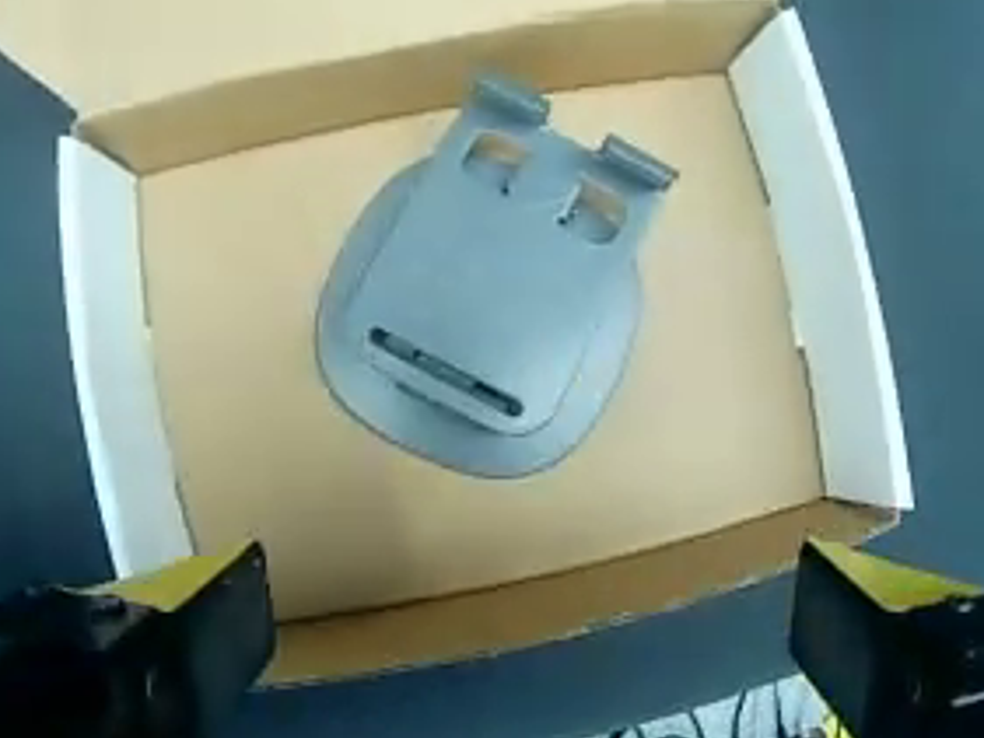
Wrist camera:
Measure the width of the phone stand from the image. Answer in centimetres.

8.7 cm.

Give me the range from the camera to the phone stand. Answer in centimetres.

19.5 cm.

